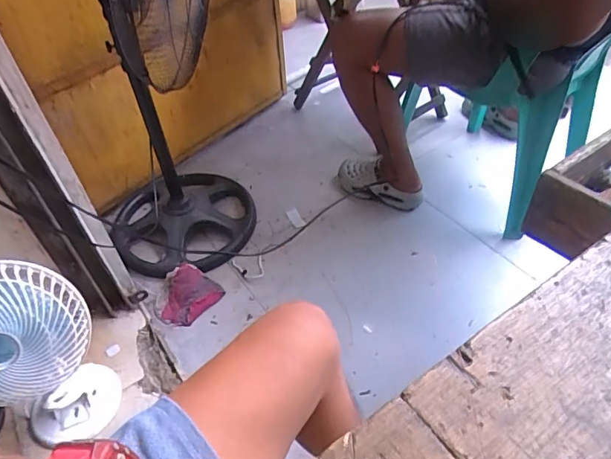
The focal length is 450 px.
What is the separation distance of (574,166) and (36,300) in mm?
811

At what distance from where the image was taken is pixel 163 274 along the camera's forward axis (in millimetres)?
1291

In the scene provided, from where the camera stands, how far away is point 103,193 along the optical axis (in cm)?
141.7

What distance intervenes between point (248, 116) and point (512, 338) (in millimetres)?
1573

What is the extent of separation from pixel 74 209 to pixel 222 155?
0.91 metres

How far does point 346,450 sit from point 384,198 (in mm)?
1098

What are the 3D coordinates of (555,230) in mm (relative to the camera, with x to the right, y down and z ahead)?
(380, 1, 686)

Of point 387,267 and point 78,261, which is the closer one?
point 78,261

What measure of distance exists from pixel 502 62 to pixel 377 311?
63.7 centimetres

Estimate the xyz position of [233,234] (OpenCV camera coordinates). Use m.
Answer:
(-0.217, 0.016, 1.369)

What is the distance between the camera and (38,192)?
0.76 meters

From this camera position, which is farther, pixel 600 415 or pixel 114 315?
pixel 114 315

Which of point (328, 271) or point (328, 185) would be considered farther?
point (328, 185)

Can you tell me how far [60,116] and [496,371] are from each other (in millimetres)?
1351

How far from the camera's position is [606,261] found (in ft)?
1.24

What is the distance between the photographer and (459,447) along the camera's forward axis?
28.5 cm

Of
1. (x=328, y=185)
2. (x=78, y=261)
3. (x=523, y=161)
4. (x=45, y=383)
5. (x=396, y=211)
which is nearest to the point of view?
(x=45, y=383)

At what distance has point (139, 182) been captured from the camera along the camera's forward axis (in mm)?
1471

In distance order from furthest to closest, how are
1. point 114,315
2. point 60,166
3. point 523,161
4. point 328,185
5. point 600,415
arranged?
point 328,185 > point 523,161 > point 114,315 > point 60,166 > point 600,415

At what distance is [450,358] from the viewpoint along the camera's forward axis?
1.072ft

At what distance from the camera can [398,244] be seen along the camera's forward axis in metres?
1.26

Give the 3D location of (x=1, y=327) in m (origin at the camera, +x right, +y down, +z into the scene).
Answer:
(-0.425, 0.137, 0.636)

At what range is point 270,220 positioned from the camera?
138.2cm
